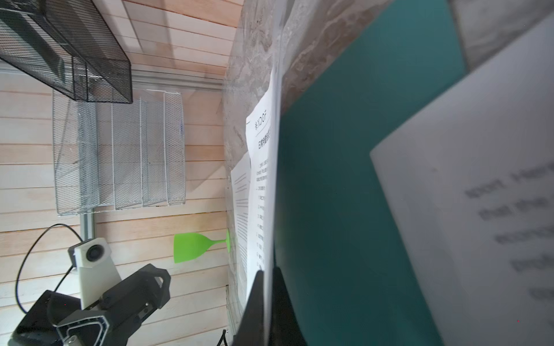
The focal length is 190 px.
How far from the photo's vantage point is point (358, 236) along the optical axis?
0.107 metres

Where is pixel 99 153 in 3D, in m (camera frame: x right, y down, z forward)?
(-0.517, -0.050, 0.611)

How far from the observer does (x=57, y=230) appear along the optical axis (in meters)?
0.606

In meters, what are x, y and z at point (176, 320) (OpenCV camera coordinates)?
(-0.320, 0.518, 0.711)

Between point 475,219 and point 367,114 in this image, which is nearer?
point 475,219

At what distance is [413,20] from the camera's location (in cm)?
7.7

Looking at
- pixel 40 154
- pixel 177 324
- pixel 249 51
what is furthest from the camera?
pixel 177 324

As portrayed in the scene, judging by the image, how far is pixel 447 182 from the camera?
0.068 meters

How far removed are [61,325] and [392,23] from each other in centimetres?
40.6

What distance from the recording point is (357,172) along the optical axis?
107 mm

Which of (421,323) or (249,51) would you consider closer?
(421,323)

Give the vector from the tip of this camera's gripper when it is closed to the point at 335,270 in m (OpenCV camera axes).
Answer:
(0.048, 0.012, 0.033)

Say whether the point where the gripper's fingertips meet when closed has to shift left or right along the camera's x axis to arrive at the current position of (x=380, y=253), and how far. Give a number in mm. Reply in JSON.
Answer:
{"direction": "right", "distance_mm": 59}

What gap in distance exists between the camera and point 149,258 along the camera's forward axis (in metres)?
0.687

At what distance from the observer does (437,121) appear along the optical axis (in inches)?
2.73

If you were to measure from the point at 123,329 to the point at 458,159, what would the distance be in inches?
15.28

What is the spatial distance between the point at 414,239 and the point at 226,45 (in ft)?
1.925

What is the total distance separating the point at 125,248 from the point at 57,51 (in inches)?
21.91

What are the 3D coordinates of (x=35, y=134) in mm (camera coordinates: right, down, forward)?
(-696, -102, 588)

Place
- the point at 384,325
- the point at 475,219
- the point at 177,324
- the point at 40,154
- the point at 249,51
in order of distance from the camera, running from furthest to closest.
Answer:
the point at 177,324 → the point at 40,154 → the point at 249,51 → the point at 384,325 → the point at 475,219

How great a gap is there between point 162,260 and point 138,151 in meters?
0.374

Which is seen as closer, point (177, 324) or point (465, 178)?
point (465, 178)

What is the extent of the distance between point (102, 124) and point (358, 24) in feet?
2.480

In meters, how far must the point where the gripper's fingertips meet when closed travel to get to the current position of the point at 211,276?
0.763

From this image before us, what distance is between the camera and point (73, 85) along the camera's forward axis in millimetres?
452

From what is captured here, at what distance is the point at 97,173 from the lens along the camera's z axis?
1.996ft

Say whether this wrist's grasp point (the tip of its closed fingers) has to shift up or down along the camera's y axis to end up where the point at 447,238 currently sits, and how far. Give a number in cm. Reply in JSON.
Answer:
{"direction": "up", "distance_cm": 2.8}
